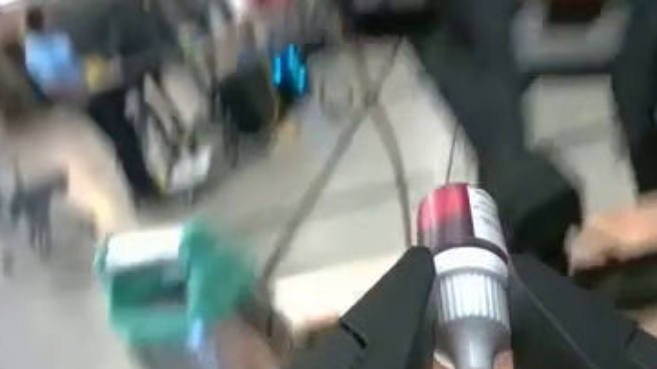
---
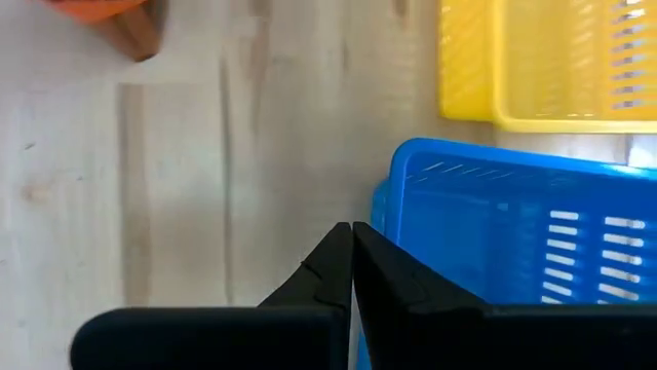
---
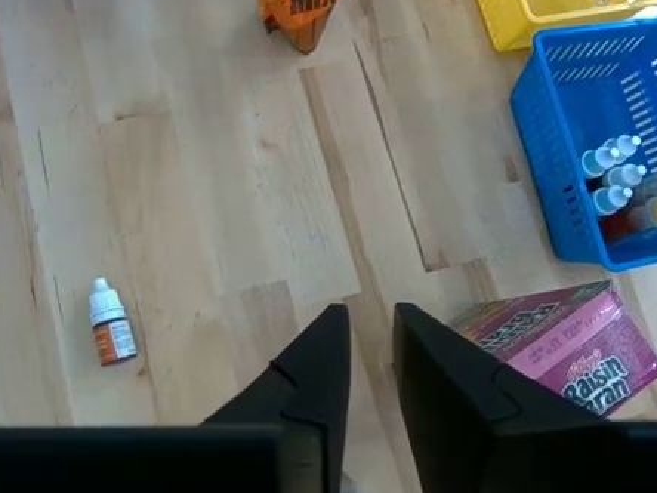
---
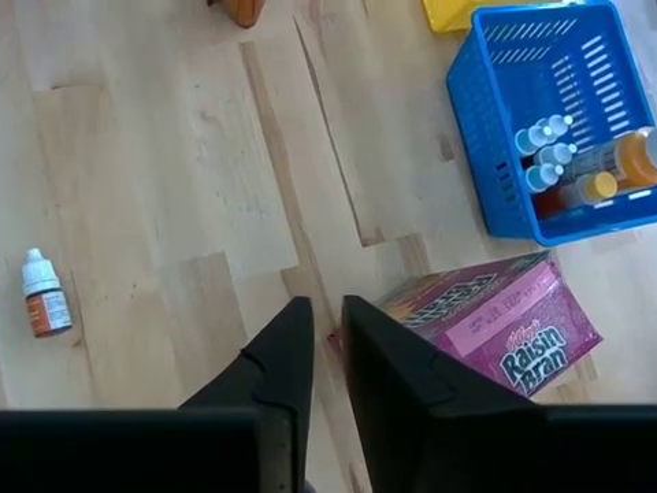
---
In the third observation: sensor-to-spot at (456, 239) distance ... 0.32 m.
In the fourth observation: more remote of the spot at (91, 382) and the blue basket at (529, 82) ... The blue basket at (529, 82).
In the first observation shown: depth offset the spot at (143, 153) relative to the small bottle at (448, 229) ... 4.11 m.
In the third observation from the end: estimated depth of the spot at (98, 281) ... 0.14 m.
